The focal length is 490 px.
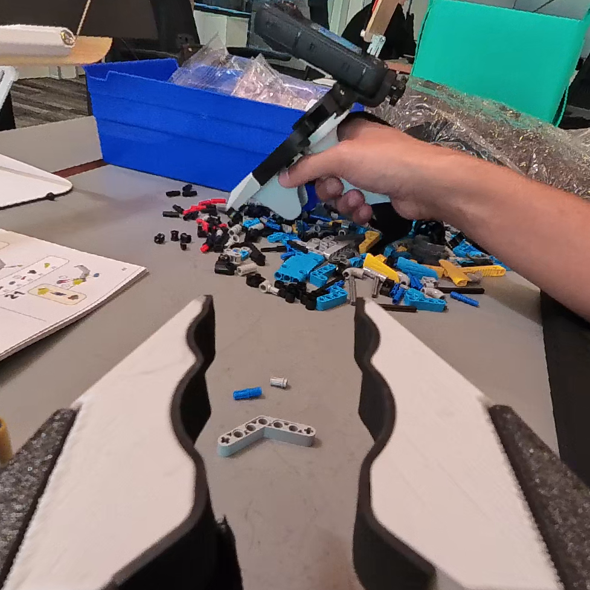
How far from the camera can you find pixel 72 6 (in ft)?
1.484

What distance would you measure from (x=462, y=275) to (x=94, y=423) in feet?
1.322

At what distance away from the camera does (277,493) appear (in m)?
0.214

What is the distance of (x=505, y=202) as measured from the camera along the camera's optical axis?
0.367 meters

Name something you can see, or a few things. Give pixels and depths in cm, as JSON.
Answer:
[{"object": "open booklet", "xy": [13, 283], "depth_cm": 33.3}, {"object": "grey angled beam", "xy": [267, 435], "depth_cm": 24.4}, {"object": "grey counter", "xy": [276, 333], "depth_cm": 33.3}, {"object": "small grey bush", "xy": [278, 382], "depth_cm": 28.2}]

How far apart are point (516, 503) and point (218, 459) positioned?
17.9cm

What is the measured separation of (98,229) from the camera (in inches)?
17.28

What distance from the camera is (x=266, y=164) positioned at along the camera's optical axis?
1.445 feet

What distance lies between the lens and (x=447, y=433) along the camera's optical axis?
84 millimetres

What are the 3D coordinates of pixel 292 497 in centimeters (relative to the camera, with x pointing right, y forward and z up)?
(-0.1, 21.4, -9.4)

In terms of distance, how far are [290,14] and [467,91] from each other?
3.629ft

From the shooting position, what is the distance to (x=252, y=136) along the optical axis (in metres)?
0.534

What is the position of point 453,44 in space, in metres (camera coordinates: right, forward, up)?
(0.410, 1.344, 0.634)

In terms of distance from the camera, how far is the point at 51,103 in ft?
11.972

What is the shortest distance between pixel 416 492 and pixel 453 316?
0.337 m
